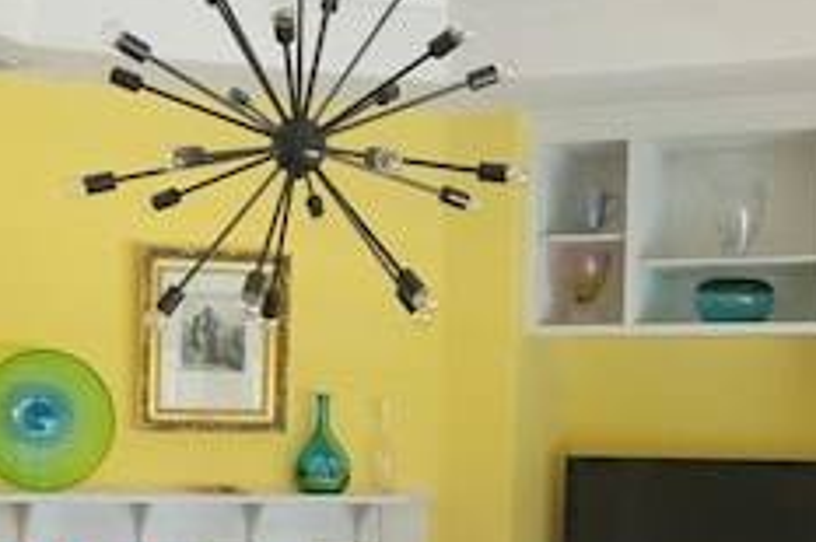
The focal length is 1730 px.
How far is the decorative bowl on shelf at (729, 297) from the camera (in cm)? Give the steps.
Endpoints: (692, 300), (776, 300)
Actual span ≈ 29.5 cm
Apparent span = 776 − 692 = 84 px
Distance from the camera = focal length × actual span ÷ apparent span = 1730 × 29.5 ÷ 84 = 607.6 cm
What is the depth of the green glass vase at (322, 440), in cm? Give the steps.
Endpoints: (323, 391), (322, 495)
Actual span ≈ 37.2 cm
Apparent span = √((323 − 322)² + (495 − 391)²) = 104 px
Distance from the camera = focal length × actual span ÷ apparent span = 1730 × 37.2 ÷ 104 = 618.8 cm
